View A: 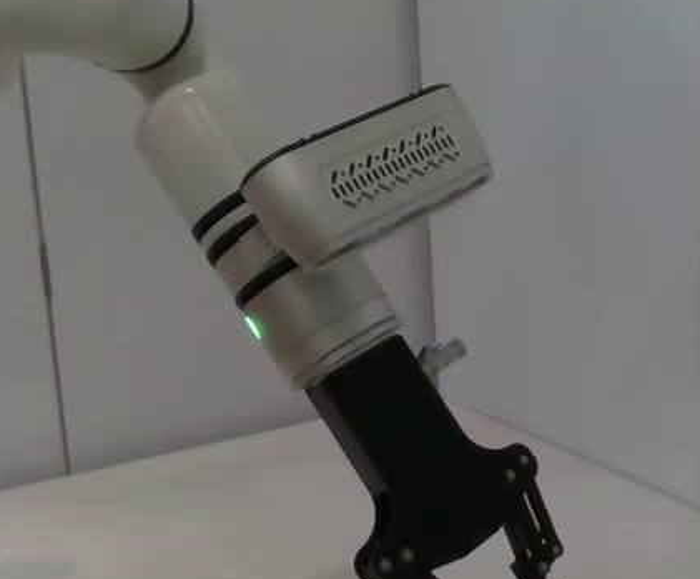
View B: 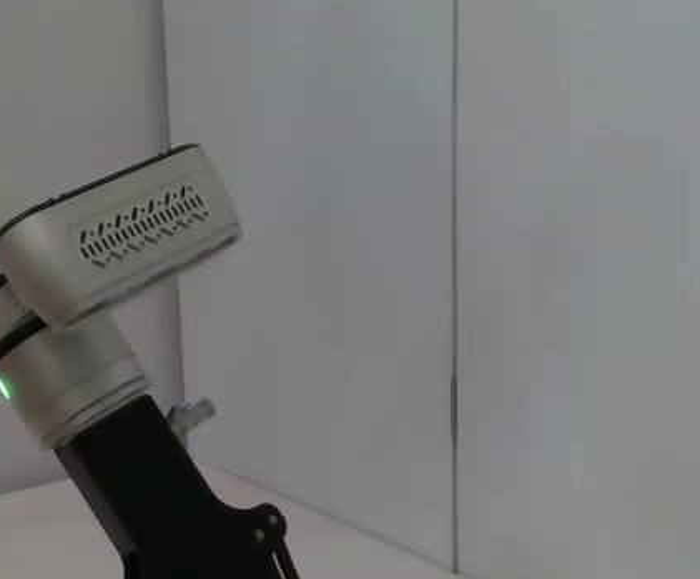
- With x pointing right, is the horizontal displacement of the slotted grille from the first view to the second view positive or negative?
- Negative
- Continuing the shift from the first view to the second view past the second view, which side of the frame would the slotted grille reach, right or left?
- Left
